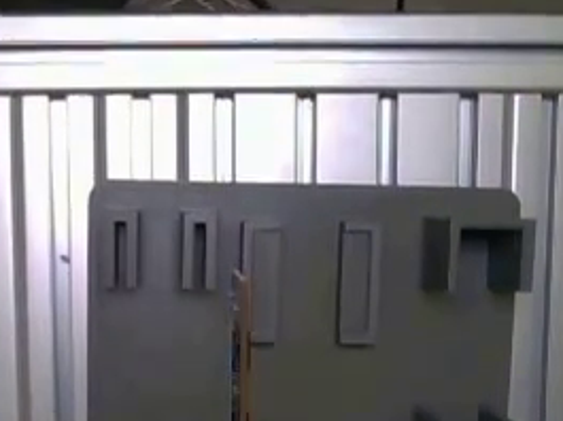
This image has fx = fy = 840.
> The spot at pixel <166, 198> — depth?
39.6 cm
> how far is it the spot at pixel <166, 198> to the spot at pixel <436, 330>
14.5 cm
> How far does the spot at pixel <436, 330> lie from the point of view of this shot?
41.5 cm
> is the spot at pixel <289, 20> further away than 30 cm from cam
Yes or no?
yes
> From this vantage point, how far off is the spot at pixel <234, 128>?
41.0 cm
> How far into the scene is the spot at pixel <115, 268>, counting from the camera?
37.7 cm
> What's the range from the camera to the spot at pixel <519, 226>?
38.3 cm
